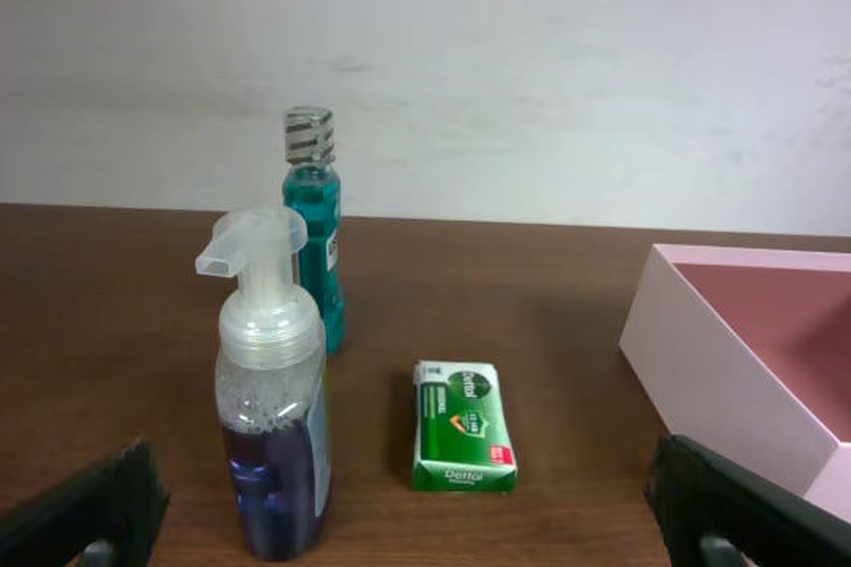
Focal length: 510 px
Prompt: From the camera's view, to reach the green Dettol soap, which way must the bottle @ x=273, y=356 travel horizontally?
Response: right

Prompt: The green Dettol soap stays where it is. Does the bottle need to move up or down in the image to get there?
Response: down

